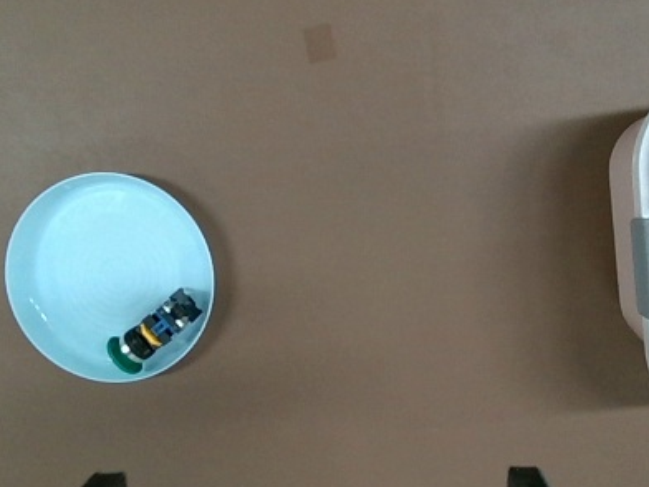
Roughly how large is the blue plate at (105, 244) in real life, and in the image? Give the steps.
Physical span ≈ 18.5 cm
Opposite edges: (110, 173), (110, 381)
Apparent span = 381 - 173 = 208 px
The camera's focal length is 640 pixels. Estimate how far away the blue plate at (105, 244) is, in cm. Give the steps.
Distance from the camera = focal length * physical span / apparent span = 640 * 18.5 / 208 = 56.9 cm
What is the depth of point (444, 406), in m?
0.574
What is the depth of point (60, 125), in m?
0.559
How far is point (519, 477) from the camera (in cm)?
14.8
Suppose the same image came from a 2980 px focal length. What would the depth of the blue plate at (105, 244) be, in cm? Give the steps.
Distance from the camera = focal length * physical span / apparent span = 2980 * 18.5 / 208 = 265.0 cm
